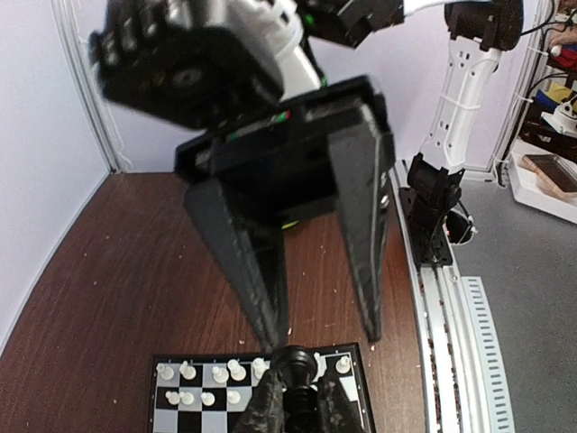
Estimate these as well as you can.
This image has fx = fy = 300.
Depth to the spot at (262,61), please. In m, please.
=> 0.067m
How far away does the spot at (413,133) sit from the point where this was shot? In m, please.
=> 0.634m
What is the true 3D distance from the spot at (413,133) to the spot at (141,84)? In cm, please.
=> 67.3cm
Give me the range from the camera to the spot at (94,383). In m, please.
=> 0.334m
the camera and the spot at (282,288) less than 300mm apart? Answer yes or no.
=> Yes
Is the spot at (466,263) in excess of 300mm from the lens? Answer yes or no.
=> Yes
